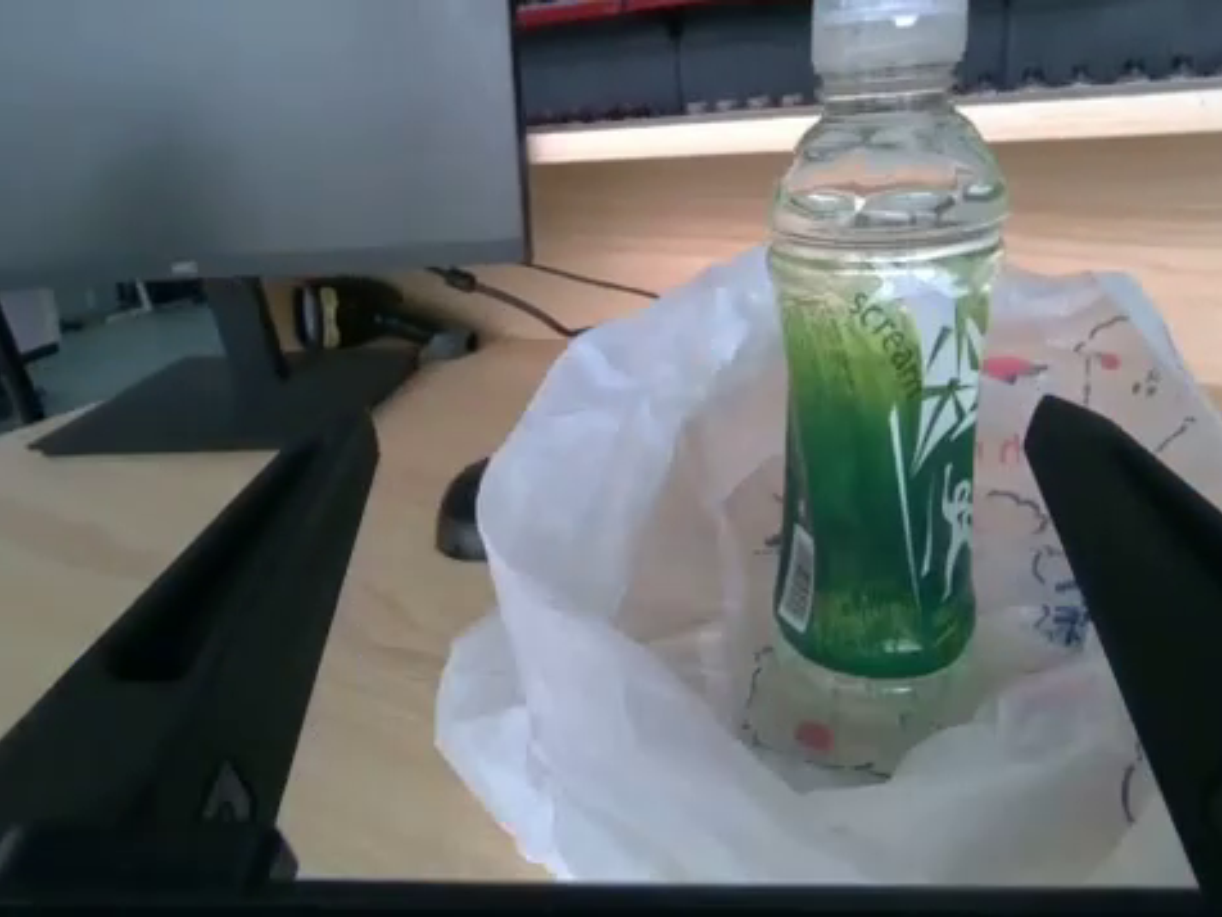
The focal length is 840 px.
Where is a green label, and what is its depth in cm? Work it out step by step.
Position in the image: (881, 463)
Edge pixels: (786, 465), (973, 463)
Apparent size = sqrt((973 - 786)**2 + (465 - 463)**2) = 187 px
Actual size ~ 5.6 cm
Distance = focal length * actual size / apparent size = 840 * 5.6 / 187 = 25.2 cm
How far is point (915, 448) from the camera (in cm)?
23.9
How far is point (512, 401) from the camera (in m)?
0.607
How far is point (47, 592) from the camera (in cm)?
43.7
